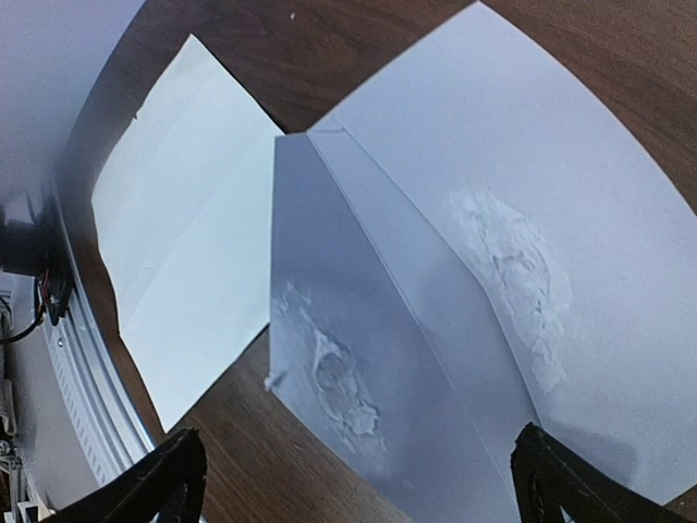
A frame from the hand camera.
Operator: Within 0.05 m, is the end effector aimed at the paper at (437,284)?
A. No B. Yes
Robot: B. Yes
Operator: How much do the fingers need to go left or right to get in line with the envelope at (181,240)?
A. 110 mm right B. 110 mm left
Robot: B. 110 mm left
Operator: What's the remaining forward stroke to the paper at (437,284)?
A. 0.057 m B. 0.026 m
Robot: A. 0.057 m
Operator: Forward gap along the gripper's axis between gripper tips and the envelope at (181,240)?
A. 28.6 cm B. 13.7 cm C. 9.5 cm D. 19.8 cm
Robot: B. 13.7 cm
